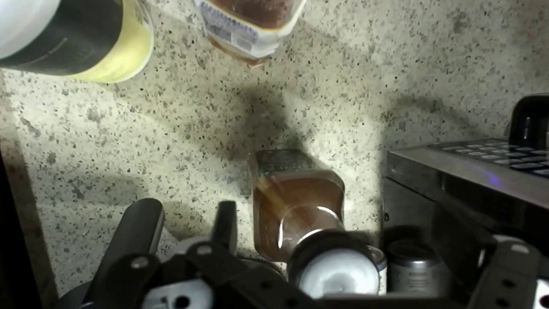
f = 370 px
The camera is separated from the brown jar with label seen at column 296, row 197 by 22.4 centimetres.
